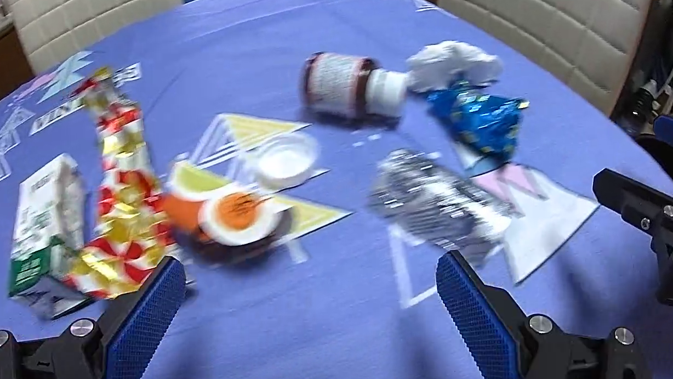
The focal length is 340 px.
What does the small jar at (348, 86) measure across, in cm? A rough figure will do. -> Probably around 4 centimeters.
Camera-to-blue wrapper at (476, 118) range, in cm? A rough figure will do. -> 20 centimeters.
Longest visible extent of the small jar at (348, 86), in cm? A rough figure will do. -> It measures roughly 7 centimeters.
